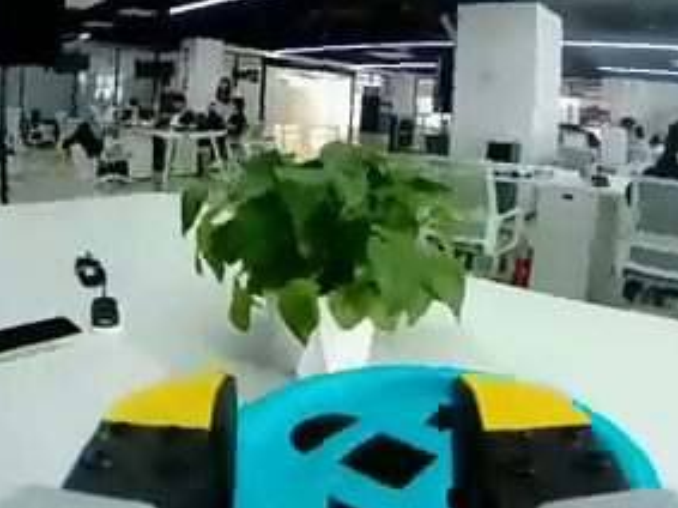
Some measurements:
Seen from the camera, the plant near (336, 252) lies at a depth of 0.56 m.
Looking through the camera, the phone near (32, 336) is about 0.63 m away.
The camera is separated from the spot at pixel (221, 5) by 4.94 m.
